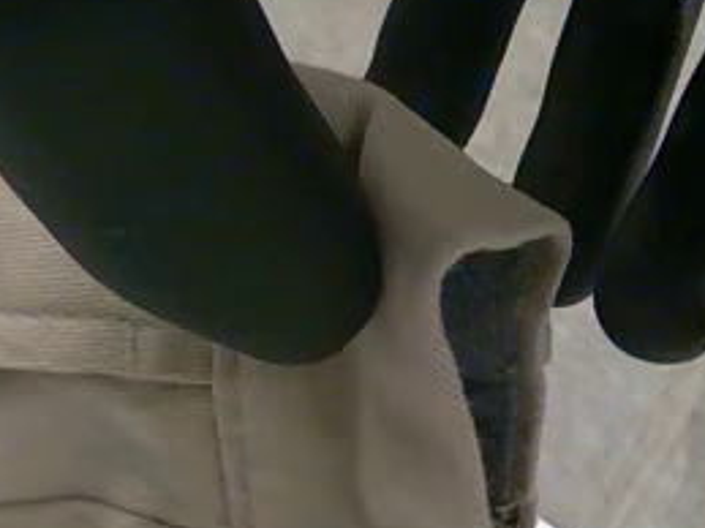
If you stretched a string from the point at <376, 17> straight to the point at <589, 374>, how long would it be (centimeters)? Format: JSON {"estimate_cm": 32.2}
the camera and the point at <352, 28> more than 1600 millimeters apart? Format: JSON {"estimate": false}
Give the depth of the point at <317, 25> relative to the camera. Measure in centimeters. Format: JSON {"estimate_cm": 87.7}
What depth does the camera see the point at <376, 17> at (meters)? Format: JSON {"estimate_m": 0.845}
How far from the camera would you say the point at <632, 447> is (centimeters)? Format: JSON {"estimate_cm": 69.3}
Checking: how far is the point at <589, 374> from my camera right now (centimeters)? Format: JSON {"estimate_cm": 71.7}
